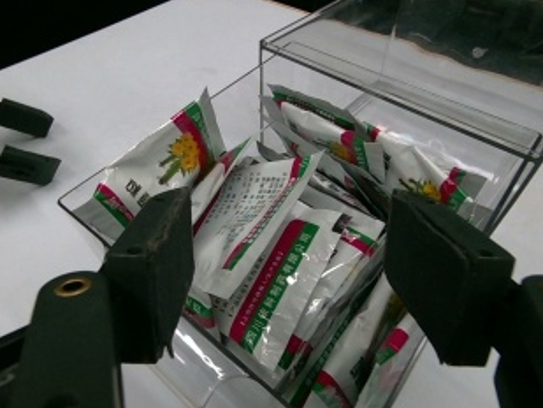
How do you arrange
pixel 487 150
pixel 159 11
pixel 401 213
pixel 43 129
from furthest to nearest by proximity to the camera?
pixel 159 11 → pixel 43 129 → pixel 487 150 → pixel 401 213

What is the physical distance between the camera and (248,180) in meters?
0.176

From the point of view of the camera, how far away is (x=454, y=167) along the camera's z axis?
0.658 ft

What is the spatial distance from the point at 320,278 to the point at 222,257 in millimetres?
41

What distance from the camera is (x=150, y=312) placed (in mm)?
70

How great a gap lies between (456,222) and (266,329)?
0.089 m

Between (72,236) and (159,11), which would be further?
(159,11)

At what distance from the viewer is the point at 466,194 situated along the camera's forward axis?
0.187m

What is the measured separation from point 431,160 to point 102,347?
0.190 metres

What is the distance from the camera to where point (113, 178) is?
164 mm

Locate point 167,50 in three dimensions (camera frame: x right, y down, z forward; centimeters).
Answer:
(-12.0, -17.8, 43.6)

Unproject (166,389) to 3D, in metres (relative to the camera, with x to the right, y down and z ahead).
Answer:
(-0.055, 0.098, 0.198)

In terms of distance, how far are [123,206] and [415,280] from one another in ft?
0.425

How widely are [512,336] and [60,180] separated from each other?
31.5 centimetres

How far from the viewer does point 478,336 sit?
75 mm

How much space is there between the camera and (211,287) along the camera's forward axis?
0.134m

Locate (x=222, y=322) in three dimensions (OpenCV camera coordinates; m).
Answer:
(-0.020, 0.049, 0.155)

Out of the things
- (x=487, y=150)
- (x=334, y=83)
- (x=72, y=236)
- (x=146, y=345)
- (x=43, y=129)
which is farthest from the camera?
(x=43, y=129)

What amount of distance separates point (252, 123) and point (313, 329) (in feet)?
0.439

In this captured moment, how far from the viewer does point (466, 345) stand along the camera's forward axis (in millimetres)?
75

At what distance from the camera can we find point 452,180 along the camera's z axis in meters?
0.196

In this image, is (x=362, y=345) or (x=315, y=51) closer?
(x=362, y=345)

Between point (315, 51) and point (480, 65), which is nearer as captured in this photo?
point (315, 51)
